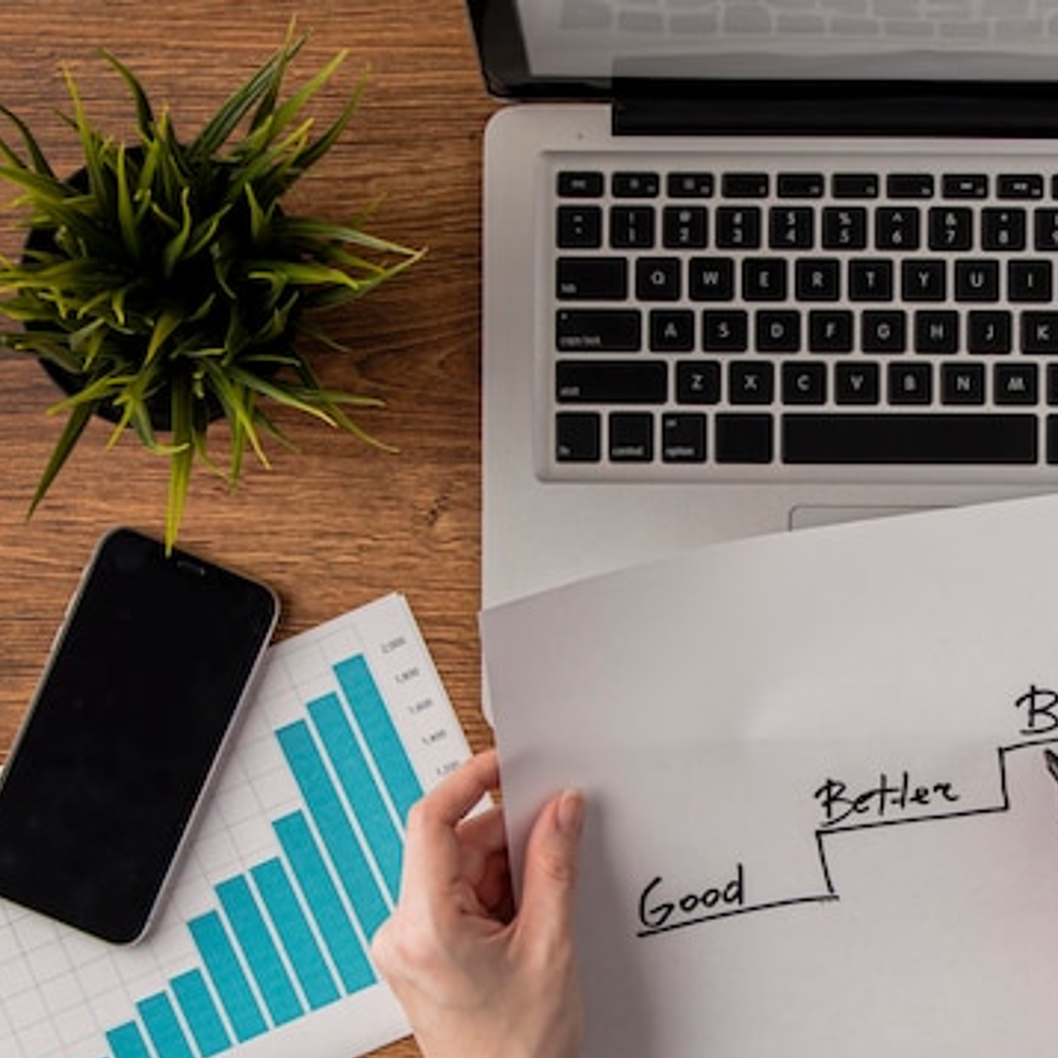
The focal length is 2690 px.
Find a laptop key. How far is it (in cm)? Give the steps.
Position in the image: (911, 438)
Edges: (784, 438), (1038, 438)
Span in the image = 1038 - 784 = 254 px
True span: about 9.0 cm
Distance from the camera = focal length * true span / span in the image = 2690 * 9.0 / 254 = 95.3 cm
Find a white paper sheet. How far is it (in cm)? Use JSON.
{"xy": [896, 778], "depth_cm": 96.5}
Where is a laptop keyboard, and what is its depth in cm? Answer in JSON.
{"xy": [938, 320], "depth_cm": 95.5}
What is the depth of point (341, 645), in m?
0.982
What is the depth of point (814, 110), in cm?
96.2
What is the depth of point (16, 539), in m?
0.978
